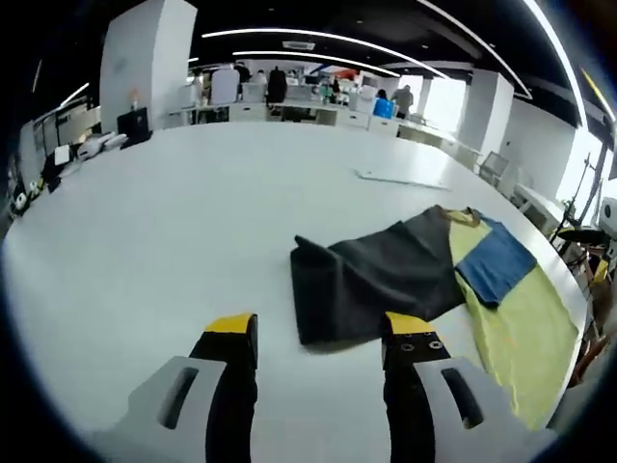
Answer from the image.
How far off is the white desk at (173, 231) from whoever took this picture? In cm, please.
21.3 cm, roughly.
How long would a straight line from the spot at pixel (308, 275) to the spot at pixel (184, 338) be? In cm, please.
Just about 12.2 cm.
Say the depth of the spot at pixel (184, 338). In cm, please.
That's 12.2 cm.
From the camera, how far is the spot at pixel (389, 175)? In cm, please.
That's 44.9 cm.
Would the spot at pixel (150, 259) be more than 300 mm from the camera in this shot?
No
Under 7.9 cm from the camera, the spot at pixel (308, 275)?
No
